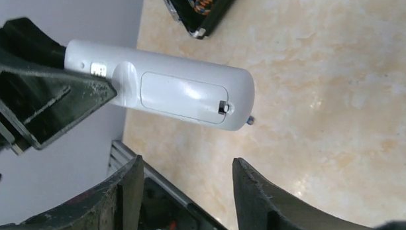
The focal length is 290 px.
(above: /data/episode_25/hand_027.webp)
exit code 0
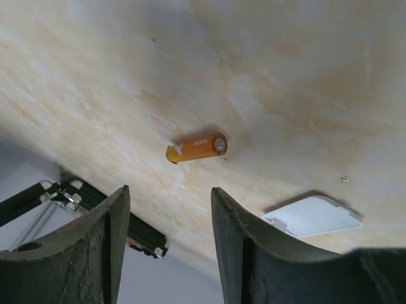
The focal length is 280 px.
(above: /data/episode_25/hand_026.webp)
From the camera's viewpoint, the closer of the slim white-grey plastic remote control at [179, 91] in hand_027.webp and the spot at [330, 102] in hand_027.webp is the slim white-grey plastic remote control at [179, 91] in hand_027.webp.
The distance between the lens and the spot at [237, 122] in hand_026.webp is 119 mm.
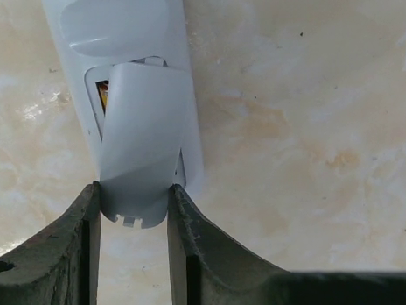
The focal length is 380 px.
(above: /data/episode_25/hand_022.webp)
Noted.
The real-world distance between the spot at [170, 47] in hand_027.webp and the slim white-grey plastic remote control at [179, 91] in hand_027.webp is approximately 430 mm.
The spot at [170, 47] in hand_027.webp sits 599 mm from the camera.
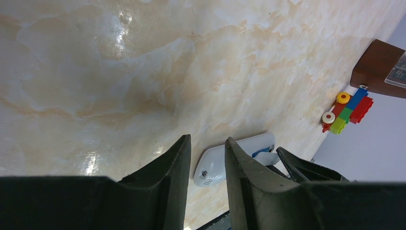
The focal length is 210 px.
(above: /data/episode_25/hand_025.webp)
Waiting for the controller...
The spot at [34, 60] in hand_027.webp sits 237 mm from the camera.
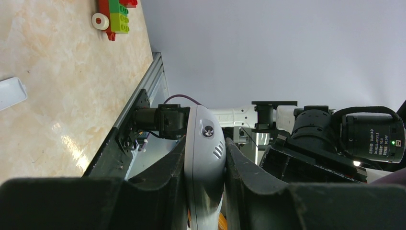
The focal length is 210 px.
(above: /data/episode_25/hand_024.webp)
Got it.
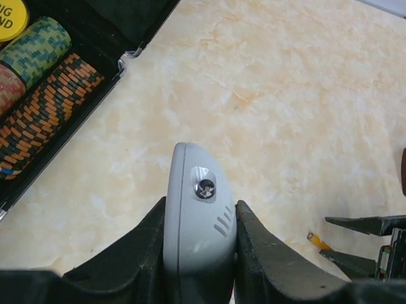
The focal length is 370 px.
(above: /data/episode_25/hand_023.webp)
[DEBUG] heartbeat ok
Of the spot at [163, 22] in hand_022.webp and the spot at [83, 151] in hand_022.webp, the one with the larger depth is the spot at [83, 151] in hand_022.webp.
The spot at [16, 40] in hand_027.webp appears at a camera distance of 234 mm.
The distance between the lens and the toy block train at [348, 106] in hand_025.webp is 506 mm.
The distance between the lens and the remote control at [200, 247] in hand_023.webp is 92 mm.
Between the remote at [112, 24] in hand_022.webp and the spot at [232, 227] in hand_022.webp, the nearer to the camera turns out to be the remote at [112, 24] in hand_022.webp.
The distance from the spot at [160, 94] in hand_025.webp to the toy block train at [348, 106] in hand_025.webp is 532 mm.
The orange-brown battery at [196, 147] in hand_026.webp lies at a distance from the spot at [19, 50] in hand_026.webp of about 125 mm.
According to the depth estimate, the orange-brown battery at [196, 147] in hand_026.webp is 138 mm from the camera.
